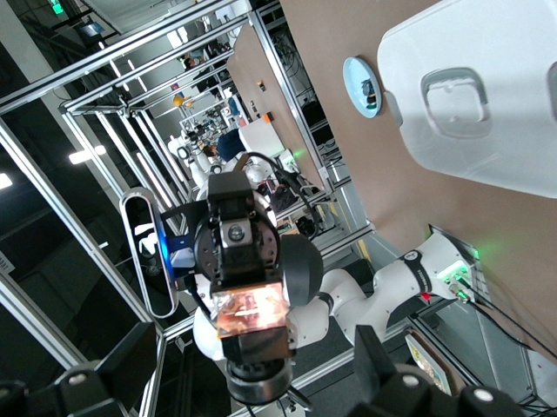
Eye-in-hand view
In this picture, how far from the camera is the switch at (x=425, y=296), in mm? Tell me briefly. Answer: 996mm from the camera.
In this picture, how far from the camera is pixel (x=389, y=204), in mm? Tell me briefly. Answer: 1297mm from the camera.
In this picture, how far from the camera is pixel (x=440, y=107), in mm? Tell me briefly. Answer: 469mm from the camera.
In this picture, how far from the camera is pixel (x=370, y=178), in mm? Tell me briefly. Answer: 1357mm from the camera.
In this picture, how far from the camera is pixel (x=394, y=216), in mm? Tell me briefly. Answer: 1309mm from the camera.
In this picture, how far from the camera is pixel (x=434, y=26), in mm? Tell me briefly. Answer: 405mm from the camera.
